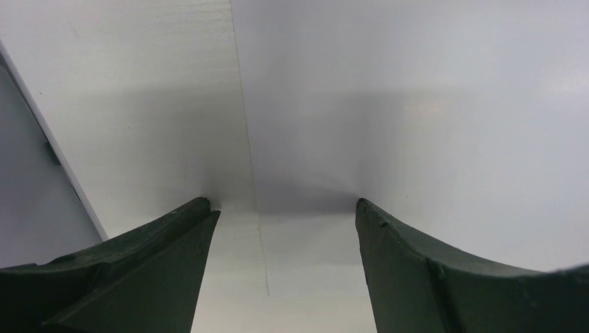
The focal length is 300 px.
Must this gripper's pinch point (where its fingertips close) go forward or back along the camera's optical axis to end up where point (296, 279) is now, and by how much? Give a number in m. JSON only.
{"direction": "forward", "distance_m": 0.034}

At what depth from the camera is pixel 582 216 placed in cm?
15.8

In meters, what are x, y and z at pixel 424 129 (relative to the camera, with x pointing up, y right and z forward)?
(0.018, 0.058, 0.132)

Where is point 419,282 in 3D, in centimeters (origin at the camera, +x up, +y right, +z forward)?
(-2.7, 3.1, 7.3)

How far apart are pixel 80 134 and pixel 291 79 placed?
0.317 feet

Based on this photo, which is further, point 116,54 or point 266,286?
point 266,286

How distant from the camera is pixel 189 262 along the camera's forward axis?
0.380 ft

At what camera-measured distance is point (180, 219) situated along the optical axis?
11.0 centimetres

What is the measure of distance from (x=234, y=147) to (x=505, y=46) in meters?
0.12

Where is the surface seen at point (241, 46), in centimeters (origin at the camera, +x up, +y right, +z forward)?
(4.7, -2.0, 11.4)

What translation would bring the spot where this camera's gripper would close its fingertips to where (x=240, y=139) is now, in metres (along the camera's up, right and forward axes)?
(0.031, -0.018, -0.015)

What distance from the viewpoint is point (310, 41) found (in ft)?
0.37

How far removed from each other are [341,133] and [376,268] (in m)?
0.06

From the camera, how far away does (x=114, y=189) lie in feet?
0.48

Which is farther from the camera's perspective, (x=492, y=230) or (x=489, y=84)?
(x=492, y=230)

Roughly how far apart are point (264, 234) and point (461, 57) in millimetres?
123

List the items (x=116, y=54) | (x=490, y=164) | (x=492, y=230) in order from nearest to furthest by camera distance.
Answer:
1. (x=116, y=54)
2. (x=490, y=164)
3. (x=492, y=230)

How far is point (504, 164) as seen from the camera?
0.463ft

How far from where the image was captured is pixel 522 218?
15.9 centimetres

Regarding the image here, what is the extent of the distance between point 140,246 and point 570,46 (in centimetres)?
16.8

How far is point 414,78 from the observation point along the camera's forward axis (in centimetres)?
12.0

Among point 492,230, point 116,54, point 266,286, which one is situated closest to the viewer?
point 116,54

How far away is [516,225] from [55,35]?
231mm

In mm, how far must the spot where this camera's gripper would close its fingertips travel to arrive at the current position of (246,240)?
34

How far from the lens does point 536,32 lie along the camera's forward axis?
0.11 meters

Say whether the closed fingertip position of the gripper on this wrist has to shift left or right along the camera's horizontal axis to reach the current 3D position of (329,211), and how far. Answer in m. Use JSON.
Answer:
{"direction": "right", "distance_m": 0.024}

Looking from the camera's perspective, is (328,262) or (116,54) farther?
(328,262)
